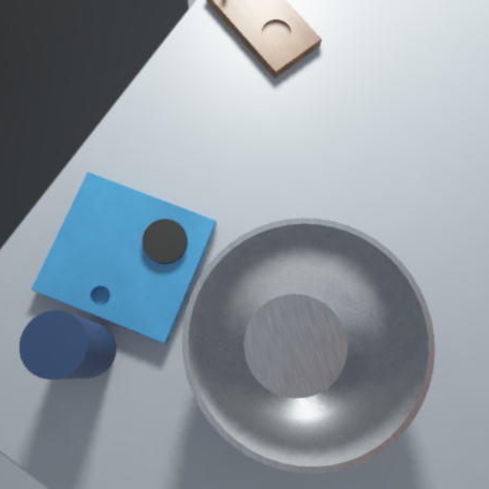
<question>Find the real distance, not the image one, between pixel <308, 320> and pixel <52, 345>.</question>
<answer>around 8.1 inches</answer>
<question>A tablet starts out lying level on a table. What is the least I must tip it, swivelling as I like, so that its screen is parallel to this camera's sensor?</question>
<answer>around 14°</answer>
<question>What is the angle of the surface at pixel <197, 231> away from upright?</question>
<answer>around 90°</answer>
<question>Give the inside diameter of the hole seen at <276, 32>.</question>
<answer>around 1.1 inches</answer>
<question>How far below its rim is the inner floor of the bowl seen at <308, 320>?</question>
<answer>around 3.1 inches</answer>
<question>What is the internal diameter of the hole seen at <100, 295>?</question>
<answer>around 0.7 inches</answer>
